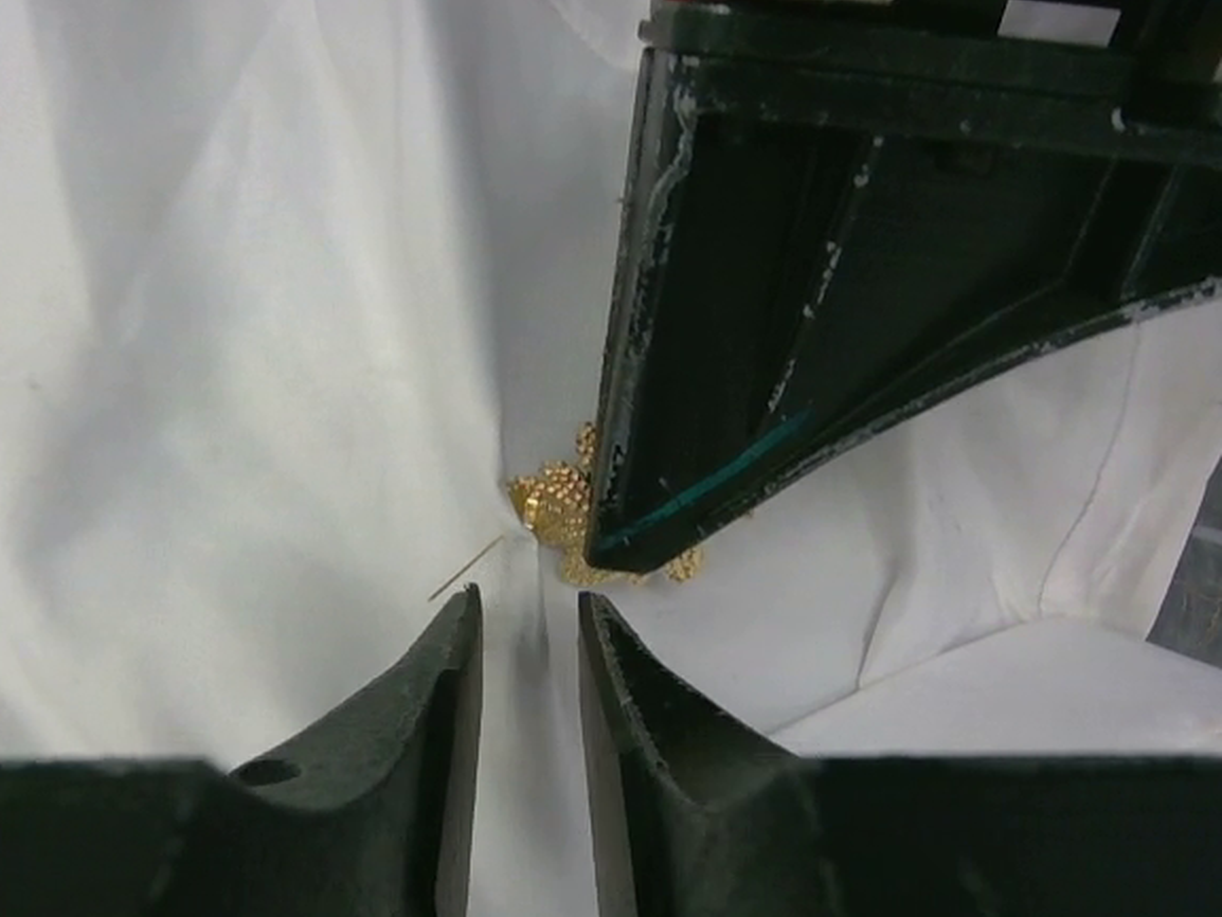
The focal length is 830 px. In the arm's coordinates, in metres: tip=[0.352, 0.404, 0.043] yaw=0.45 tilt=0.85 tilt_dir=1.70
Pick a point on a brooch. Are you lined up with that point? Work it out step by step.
Brooch: pixel (549, 502)
Where the gripper would land if it went straight down: (492, 601)
Error right in the picture ≈ 0.008 m
Error up in the picture ≈ 0.021 m
Picture right, in the arm's axes = (cos(yaw), sin(yaw)) = (cos(0.45), sin(0.45)) = (0.900, 0.435)
Picture up, in the arm's axes = (-sin(yaw), cos(yaw)) = (-0.435, 0.900)
Move = error right * picture right + error up * picture up = 0.008 * (0.900, 0.435) + 0.021 * (-0.435, 0.900) = (-0.002, 0.022) m
Target = tip + move = (0.352, 0.404) + (-0.002, 0.022) = (0.350, 0.426) m
Distance to move = sqrt((-0.002)^2 + 0.022^2) = 0.022 m
Lined up (within 0.02 m)? 0.022 >= 0.02, so no
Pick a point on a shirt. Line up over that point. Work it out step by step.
Shirt: pixel (185, 422)
Where the gripper would land if it went straight down: (492, 601)
Error right in the picture ≈ -0.058 m
Error up in the picture ≈ 0.037 m
Picture right, in the arm's axes = (cos(yaw), sin(yaw)) = (cos(0.45), sin(0.45)) = (0.900, 0.435)
Picture up, in the arm's axes = (-sin(yaw), cos(yaw)) = (-0.435, 0.900)
Move = error right * picture right + error up * picture up = -0.058 * (0.900, 0.435) + 0.037 * (-0.435, 0.900) = (-0.068, 0.008) m
Target = tip + move = (0.352, 0.404) + (-0.068, 0.008) = (0.284, 0.412) m
Distance to move = sqrt((-0.068)^2 + 0.008^2) = 0.068 m
Lined up to begin with (within 0.02 m)? 0.068 >= 0.02, so no
